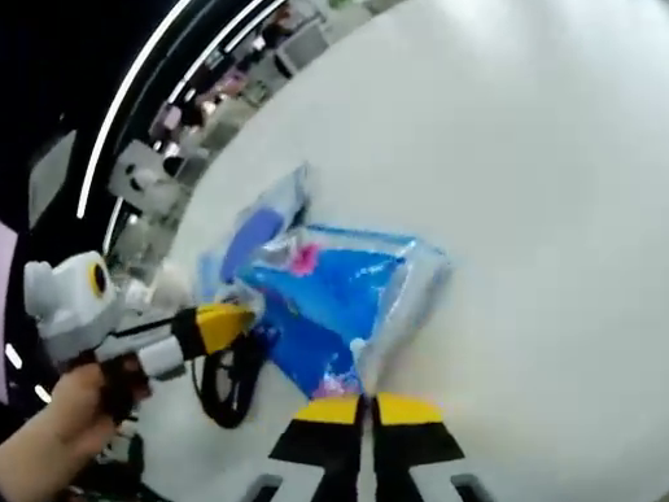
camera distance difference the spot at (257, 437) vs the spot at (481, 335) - 63 mm
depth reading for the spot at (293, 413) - 156 mm
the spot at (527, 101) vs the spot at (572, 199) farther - the spot at (527, 101)
